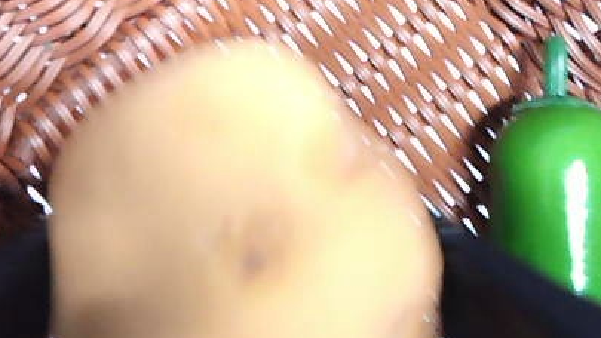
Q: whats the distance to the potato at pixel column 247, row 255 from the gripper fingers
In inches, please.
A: ~1.5 inches.
